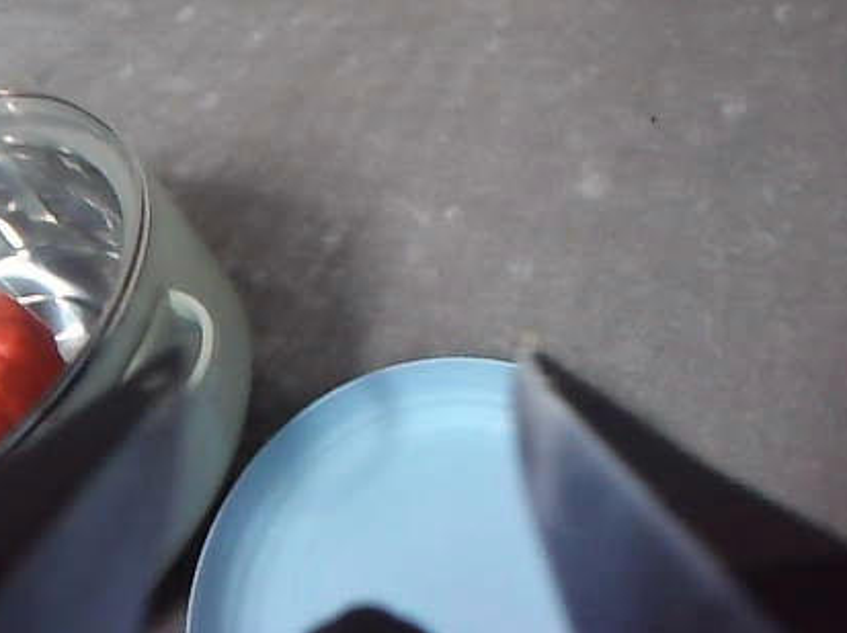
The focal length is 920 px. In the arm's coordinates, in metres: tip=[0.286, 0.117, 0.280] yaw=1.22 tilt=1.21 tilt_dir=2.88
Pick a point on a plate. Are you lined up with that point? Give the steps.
Plate: pixel (380, 521)
Where the gripper would land if lowered straight down: below the image
Error right in the image ≈ -0.048 m
Error up in the image ≈ 0.116 m
Image right, in the arm's axes = (cos(yaw), sin(yaw)) = (cos(1.22), sin(1.22)) = (0.344, 0.939)
Image up, in the arm's axes = (-sin(yaw), cos(yaw)) = (-0.939, 0.344)
Move = error right · image right + error up · image up = -0.048 · (0.344, 0.939) + 0.116 · (-0.939, 0.344) = (-0.125, -0.005) m
New position = tip + move = (0.286, 0.117) + (-0.125, -0.005) = (0.161, 0.112) m
Distance to move = √((-0.125)² + (-0.005)²) = 0.125 m
Lined up (within 0.02 m)? 0.125 ≥ 0.02, so no
